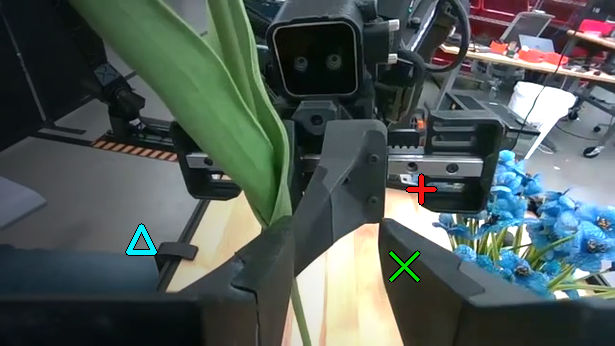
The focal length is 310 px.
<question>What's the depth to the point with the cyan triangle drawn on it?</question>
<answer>Roughly 59 inches.</answer>
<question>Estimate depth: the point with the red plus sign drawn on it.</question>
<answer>Maybe 7 inches.</answer>
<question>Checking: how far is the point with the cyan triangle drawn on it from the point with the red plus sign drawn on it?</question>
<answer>Somewhere around 63 inches.</answer>
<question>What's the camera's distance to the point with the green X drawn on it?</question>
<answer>The point with the green X drawn on it sits about 3 inches away.</answer>
